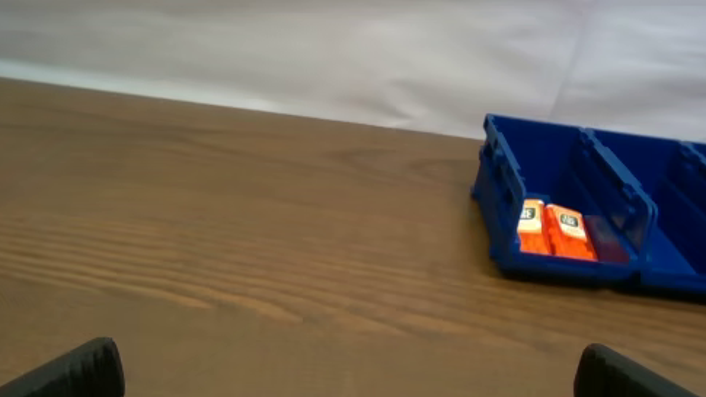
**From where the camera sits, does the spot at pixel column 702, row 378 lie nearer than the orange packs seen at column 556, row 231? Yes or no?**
yes

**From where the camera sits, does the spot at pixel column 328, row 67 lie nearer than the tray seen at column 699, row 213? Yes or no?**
no

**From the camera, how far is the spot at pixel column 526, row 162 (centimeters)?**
approx. 49 cm

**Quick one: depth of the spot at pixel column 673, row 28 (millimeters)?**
approx. 532 mm

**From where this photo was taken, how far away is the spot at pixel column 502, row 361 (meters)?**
approx. 0.32 m

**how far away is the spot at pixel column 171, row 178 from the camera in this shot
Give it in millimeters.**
approx. 461 mm

